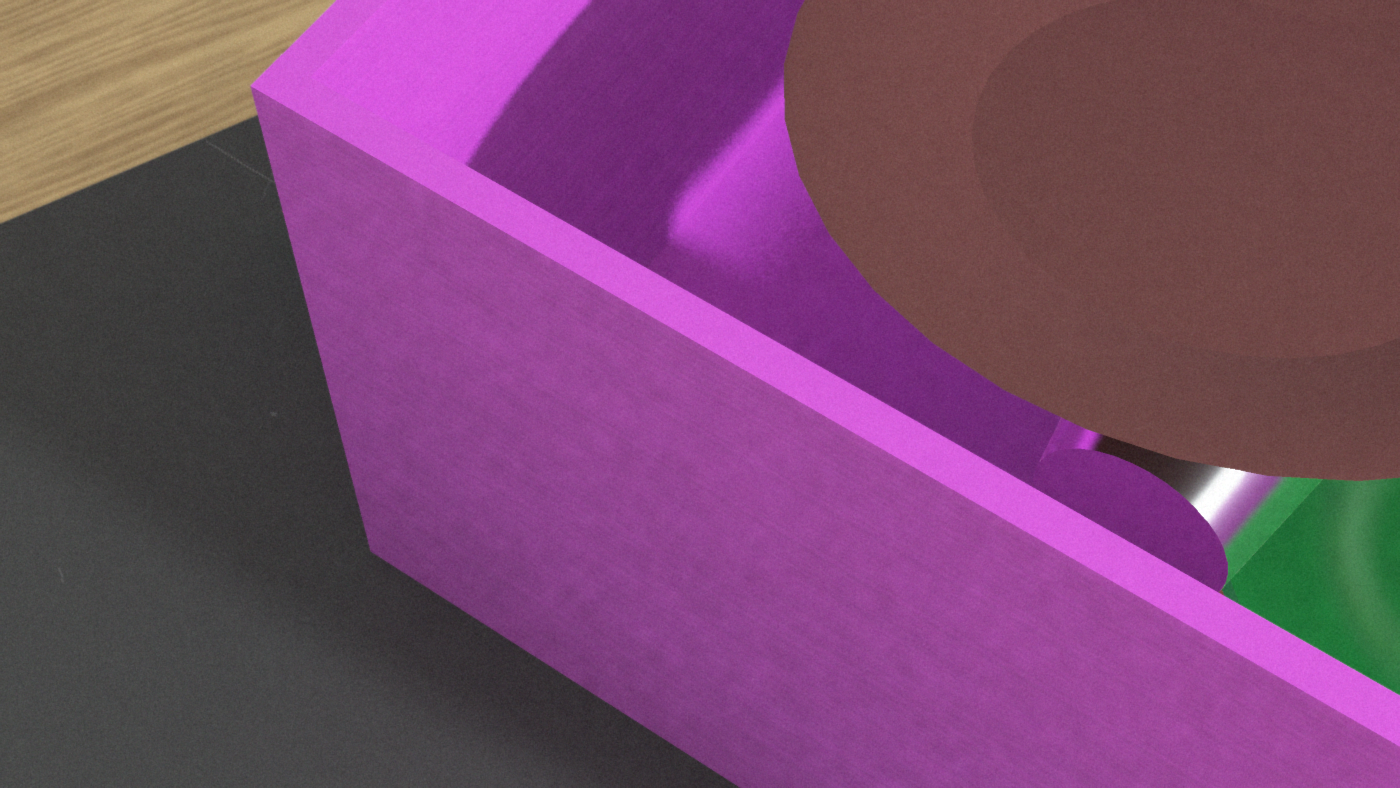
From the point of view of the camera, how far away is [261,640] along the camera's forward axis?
714 millimetres

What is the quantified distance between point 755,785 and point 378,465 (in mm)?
139

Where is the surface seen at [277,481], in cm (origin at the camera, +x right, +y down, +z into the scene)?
(-13.0, 2.7, 74.3)

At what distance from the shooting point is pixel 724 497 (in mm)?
553

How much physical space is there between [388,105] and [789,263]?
22.7cm

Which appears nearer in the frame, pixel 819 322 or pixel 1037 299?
pixel 1037 299

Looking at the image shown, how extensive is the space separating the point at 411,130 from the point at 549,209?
10.0cm

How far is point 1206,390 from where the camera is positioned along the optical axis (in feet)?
1.762

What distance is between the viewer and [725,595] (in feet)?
1.948

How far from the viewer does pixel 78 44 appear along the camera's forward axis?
1752mm

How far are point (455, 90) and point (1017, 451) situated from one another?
229 millimetres

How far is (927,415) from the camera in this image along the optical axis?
29.52 inches

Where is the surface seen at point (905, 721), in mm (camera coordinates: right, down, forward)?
(50, 79, 584)

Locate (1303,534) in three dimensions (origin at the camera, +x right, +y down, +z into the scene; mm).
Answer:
(167, 39, 670)

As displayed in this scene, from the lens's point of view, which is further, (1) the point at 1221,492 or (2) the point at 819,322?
(2) the point at 819,322

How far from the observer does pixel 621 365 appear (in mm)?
535

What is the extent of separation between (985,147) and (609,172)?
0.156 m

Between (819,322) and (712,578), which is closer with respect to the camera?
(712,578)

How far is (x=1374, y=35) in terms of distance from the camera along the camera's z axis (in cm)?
63.1

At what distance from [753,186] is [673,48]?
9.6cm

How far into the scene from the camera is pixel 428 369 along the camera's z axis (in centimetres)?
60.1
